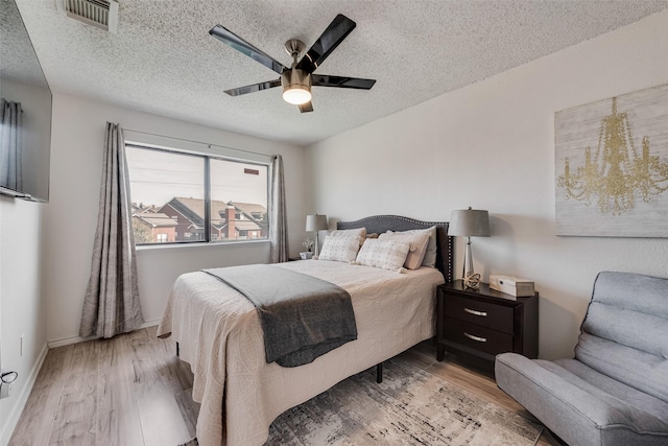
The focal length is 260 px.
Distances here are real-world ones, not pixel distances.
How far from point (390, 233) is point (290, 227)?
205 centimetres

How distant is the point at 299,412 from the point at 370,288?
36.8 inches

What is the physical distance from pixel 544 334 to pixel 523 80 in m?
2.13

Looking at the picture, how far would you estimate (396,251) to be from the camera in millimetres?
2615

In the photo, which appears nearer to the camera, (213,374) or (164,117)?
(213,374)

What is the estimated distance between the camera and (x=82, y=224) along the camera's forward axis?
2.84 meters

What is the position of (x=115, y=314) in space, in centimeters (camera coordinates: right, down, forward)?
(-238, 100, 288)

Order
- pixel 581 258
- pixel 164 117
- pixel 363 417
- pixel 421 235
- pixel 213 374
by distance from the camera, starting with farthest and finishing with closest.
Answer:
pixel 164 117, pixel 421 235, pixel 581 258, pixel 363 417, pixel 213 374

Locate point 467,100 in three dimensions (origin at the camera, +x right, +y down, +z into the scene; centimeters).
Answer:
(132, -121, 262)

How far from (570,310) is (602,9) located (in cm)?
205

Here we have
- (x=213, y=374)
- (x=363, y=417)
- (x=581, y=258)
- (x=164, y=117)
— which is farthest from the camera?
(x=164, y=117)

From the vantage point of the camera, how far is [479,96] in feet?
8.32

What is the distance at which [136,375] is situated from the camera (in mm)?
2148

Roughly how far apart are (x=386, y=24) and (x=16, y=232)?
286 centimetres

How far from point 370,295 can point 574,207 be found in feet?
5.53

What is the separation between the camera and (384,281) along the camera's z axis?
2133 millimetres

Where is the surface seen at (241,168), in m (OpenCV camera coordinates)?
(-1.46, -0.86, 4.17)

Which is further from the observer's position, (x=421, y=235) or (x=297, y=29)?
(x=421, y=235)

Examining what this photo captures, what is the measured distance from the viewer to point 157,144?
128 inches

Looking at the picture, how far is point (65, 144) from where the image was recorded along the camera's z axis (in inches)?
109

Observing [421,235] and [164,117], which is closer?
[421,235]

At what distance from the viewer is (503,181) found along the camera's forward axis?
7.88ft

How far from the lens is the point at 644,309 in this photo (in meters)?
1.56
